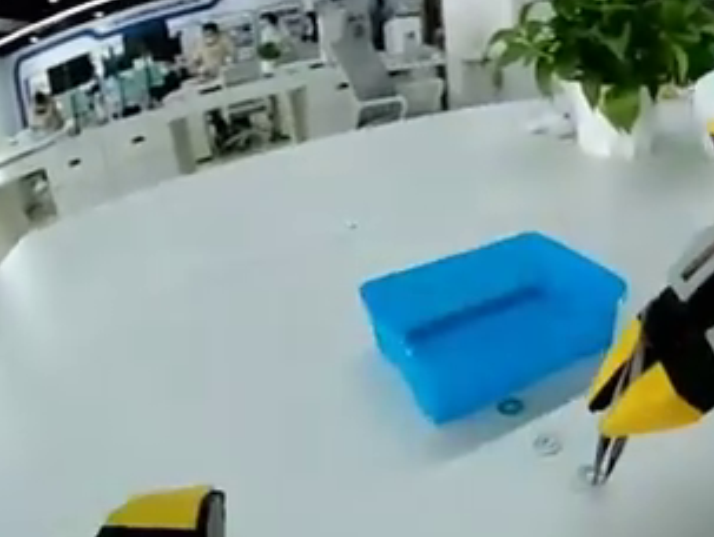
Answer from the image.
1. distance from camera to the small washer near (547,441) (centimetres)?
27.8 centimetres
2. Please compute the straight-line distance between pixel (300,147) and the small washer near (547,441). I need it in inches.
36.5 inches
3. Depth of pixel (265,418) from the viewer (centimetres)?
35.4 centimetres
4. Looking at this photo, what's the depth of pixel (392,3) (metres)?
4.884 metres
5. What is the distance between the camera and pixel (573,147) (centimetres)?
79.7 centimetres
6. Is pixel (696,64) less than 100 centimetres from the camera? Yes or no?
yes
